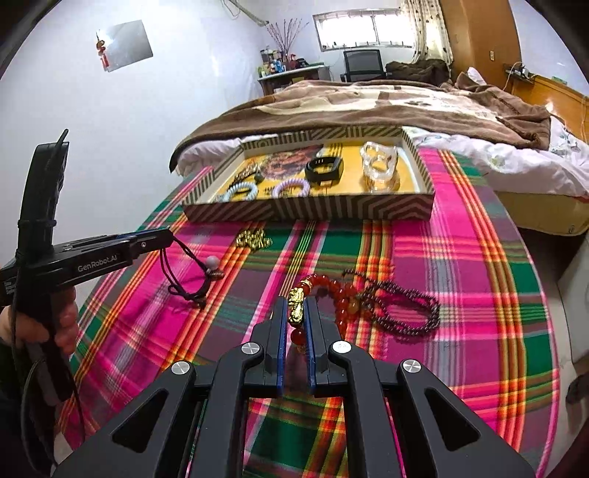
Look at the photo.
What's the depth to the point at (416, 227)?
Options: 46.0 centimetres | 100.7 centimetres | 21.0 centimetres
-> 21.0 centimetres
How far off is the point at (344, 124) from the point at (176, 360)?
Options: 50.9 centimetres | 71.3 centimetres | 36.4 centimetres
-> 71.3 centimetres
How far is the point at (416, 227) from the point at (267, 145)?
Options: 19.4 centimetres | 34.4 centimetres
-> 34.4 centimetres
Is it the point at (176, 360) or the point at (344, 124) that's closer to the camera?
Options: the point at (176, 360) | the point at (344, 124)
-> the point at (176, 360)
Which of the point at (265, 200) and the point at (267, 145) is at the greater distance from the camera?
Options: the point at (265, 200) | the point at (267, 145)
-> the point at (267, 145)
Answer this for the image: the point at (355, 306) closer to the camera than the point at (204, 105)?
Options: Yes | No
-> Yes
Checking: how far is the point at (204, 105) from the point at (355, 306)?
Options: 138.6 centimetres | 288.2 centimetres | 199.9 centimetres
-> 199.9 centimetres
